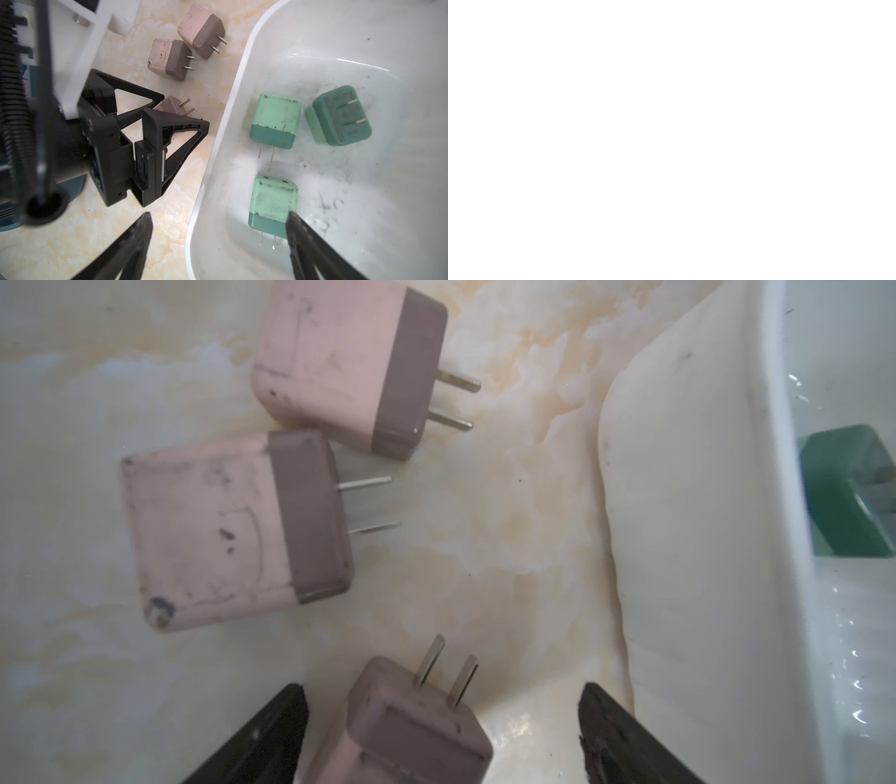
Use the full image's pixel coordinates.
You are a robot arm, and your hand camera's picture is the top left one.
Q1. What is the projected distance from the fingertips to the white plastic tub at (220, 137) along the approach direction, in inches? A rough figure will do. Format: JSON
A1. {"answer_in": 2}

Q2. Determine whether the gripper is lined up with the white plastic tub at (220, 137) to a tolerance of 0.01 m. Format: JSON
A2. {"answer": false}

